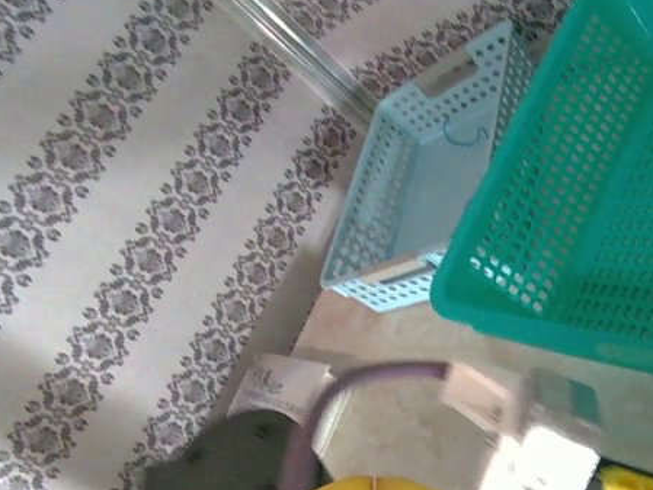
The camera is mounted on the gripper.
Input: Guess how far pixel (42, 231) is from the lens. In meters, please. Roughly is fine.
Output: 0.67
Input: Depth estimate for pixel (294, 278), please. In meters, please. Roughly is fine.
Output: 0.84
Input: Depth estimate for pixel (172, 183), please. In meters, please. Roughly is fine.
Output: 0.75
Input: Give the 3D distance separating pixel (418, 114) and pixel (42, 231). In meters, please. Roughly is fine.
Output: 0.47
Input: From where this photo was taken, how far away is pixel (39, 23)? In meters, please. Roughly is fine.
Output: 0.68
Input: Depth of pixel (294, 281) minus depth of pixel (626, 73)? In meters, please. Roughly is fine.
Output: 0.35
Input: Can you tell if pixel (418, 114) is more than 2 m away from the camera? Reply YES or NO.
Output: NO
